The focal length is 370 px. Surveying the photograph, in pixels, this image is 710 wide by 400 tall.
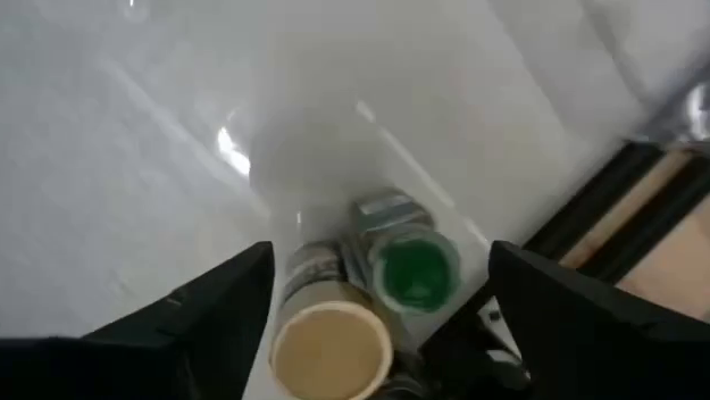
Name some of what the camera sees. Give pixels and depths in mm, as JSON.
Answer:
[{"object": "green-lidded jar", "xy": [415, 272], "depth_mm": 198}, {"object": "tan-lidded jar", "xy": [332, 348], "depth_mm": 180}]

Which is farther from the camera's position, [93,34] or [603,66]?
[603,66]

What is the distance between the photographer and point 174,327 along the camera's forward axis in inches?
2.38

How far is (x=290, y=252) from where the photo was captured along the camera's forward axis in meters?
0.287

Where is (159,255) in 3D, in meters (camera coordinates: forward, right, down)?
(0.274, -0.146, 0.041)

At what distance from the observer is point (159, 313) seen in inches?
2.56

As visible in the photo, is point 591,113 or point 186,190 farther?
point 591,113

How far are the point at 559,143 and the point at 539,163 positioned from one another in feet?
0.073

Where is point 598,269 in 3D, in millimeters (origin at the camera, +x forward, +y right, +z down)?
(312, 207, 60)

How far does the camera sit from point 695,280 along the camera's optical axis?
0.331 meters

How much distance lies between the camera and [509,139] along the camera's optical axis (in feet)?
0.947

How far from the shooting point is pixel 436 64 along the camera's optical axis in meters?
0.269

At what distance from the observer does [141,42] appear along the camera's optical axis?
0.241 meters

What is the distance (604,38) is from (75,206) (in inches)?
16.12

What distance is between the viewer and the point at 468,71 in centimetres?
27.3

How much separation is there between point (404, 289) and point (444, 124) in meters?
0.139

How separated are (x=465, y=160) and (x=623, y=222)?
0.491ft
